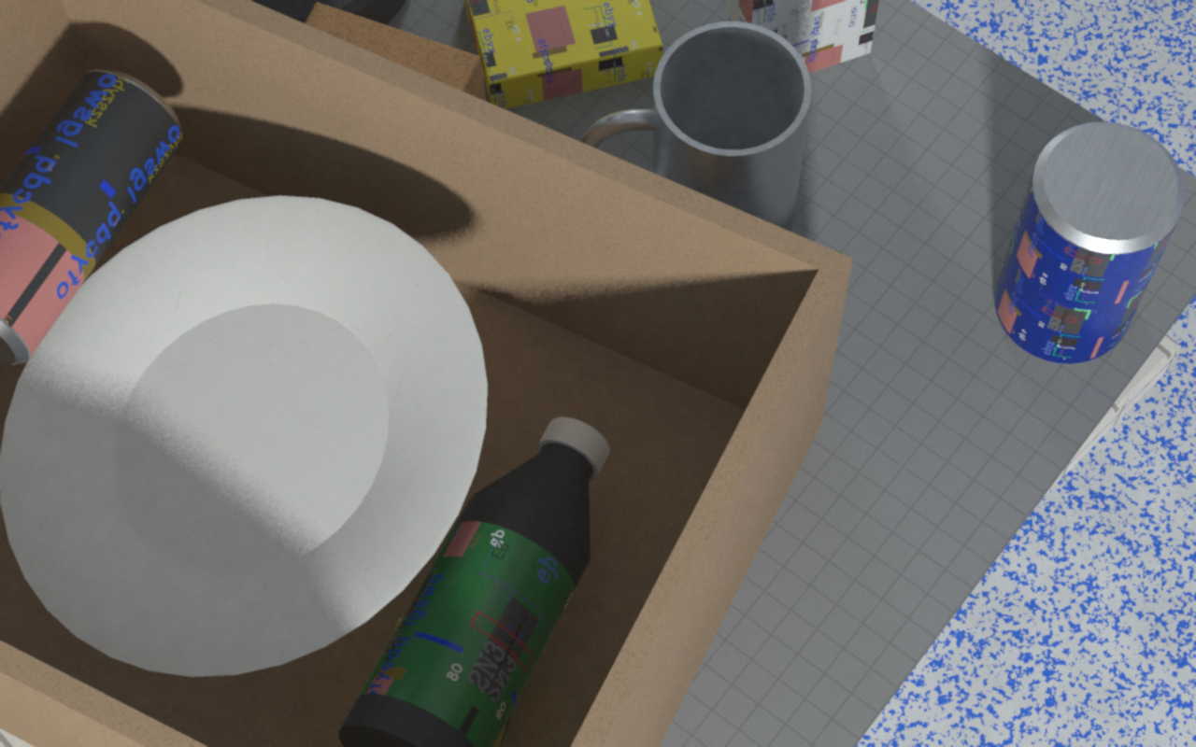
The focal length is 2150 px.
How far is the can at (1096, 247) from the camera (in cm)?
95.1
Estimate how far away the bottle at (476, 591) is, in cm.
91.0
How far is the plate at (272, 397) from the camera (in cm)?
90.4
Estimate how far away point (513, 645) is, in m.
0.89
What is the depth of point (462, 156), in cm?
93.2
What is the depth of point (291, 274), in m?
0.94
